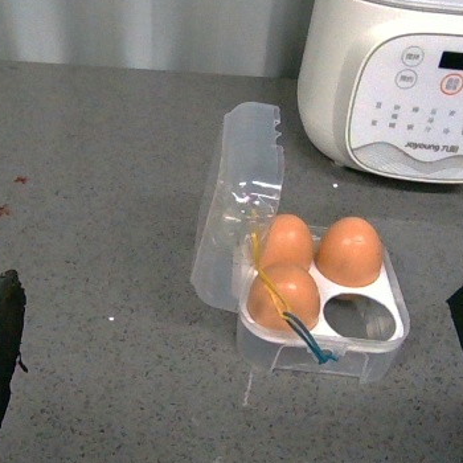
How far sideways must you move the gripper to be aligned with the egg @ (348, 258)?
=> Should be 87 mm right.
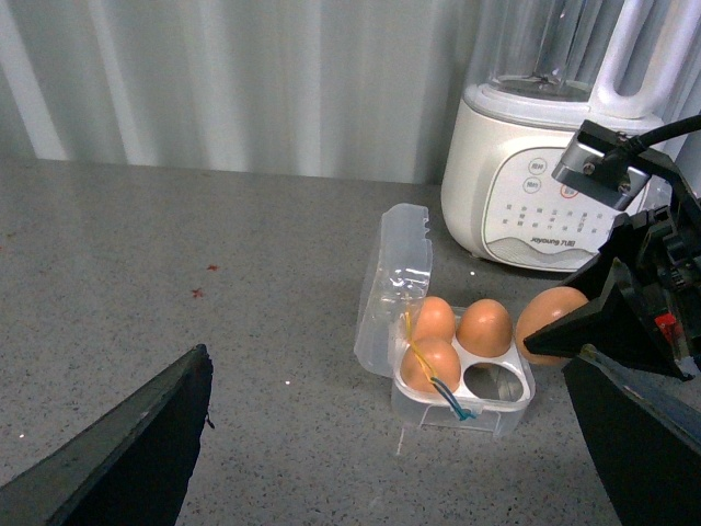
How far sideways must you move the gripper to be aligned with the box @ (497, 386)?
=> Should be 98 mm right.
